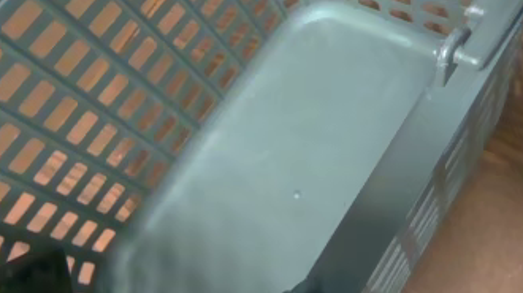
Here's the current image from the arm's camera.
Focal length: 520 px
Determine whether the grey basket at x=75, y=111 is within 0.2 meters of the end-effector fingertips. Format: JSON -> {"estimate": false}
